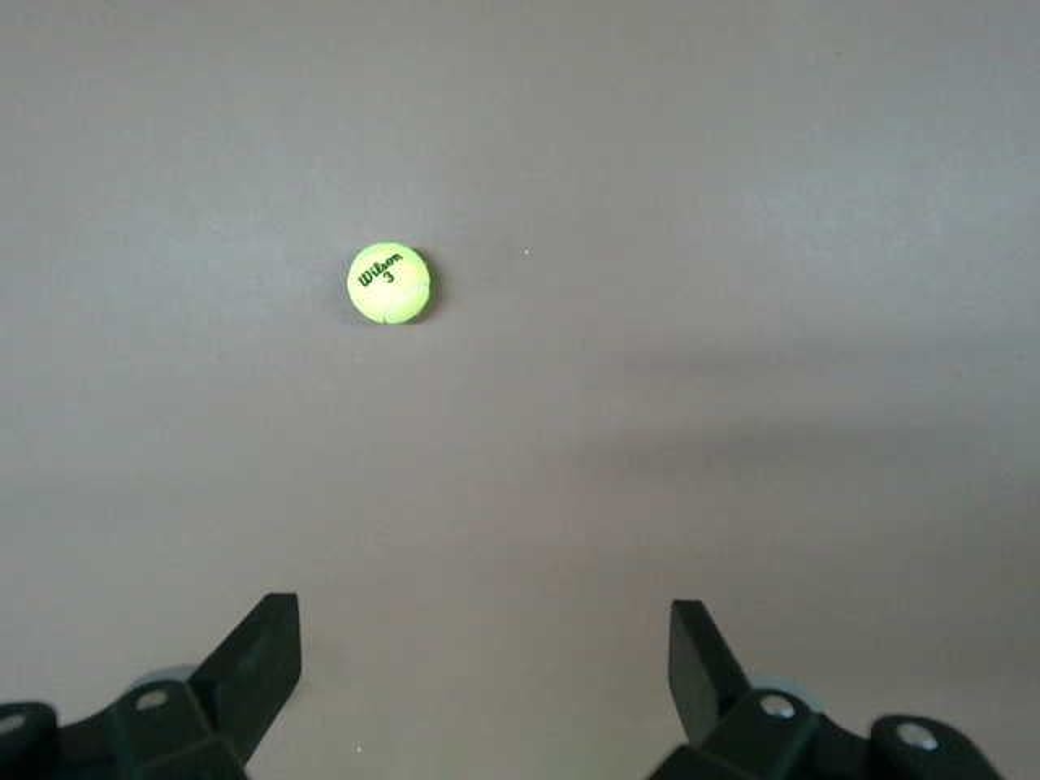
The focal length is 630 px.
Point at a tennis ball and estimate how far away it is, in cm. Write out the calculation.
Position in the image: (387, 280)
Opposite edges: (346, 282), (429, 282)
Span in pixels = 429 - 346 = 83 px
True span ≈ 6.8 cm
Distance = focal length · true span / span in pixels = 630 · 6.8 / 83 = 51.6 cm
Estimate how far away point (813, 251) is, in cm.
57.3
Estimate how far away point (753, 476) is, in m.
0.606
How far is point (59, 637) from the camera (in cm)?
62.1
